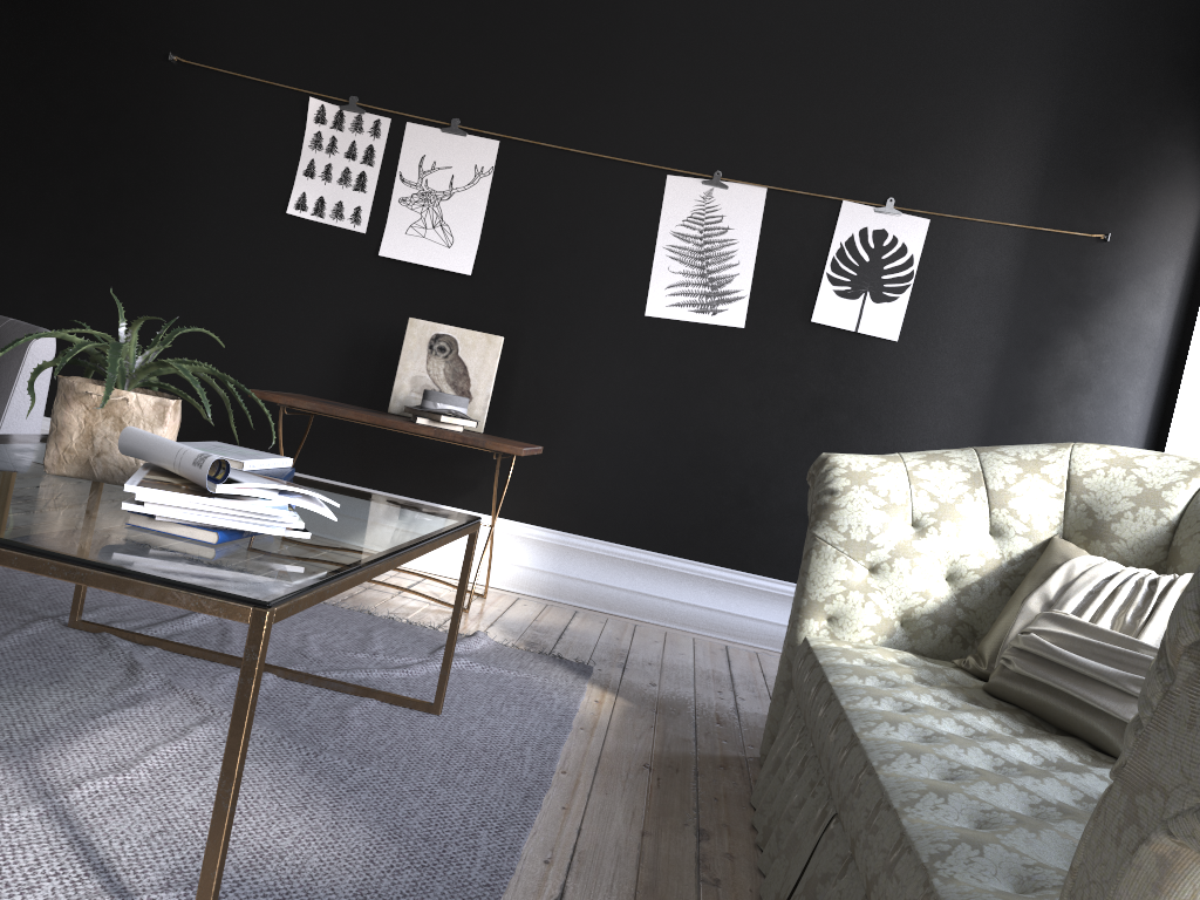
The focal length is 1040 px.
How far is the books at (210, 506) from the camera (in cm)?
183.5
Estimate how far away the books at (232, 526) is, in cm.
188.2
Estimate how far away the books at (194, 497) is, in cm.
182.6
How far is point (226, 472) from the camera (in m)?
1.851
